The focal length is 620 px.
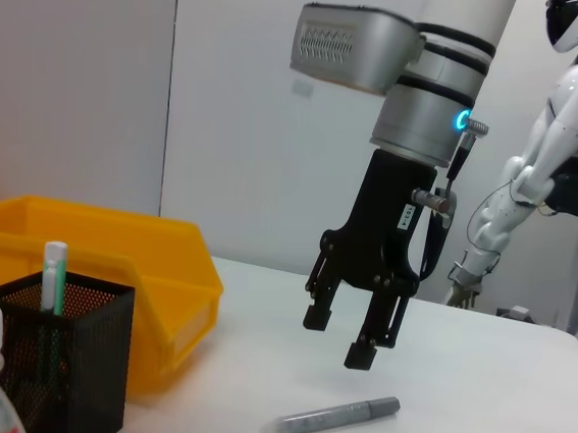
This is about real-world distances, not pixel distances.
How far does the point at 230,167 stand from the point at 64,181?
269mm

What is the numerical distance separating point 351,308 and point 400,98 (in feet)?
1.43

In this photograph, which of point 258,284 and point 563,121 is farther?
point 563,121

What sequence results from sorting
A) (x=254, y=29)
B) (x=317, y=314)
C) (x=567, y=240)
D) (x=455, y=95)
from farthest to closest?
(x=567, y=240), (x=254, y=29), (x=317, y=314), (x=455, y=95)

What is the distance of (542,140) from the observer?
190.2cm

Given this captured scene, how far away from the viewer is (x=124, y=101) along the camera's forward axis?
79.0 centimetres

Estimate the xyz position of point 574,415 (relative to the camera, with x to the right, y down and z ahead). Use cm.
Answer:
(26.0, 18.2, 57.4)

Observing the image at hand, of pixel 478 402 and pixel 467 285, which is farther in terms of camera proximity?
pixel 467 285

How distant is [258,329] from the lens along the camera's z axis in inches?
26.35

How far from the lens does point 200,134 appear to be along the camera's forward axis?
0.91 m

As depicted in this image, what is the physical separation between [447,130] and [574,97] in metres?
1.58

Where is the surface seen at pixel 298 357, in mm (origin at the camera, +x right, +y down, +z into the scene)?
(9, 140, 615)

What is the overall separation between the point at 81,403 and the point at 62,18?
425 mm

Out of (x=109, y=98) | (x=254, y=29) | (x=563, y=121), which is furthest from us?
(x=563, y=121)

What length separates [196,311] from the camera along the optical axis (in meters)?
0.54

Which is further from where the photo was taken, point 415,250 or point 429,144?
point 415,250

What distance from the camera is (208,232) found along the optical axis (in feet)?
3.06

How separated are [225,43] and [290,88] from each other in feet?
0.36

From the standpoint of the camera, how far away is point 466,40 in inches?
14.29

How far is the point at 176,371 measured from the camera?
55.3 centimetres

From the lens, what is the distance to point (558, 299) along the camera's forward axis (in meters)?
2.31

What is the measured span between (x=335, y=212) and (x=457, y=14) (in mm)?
546

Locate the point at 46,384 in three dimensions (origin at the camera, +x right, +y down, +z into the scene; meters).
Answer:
(-0.150, 0.104, 0.383)
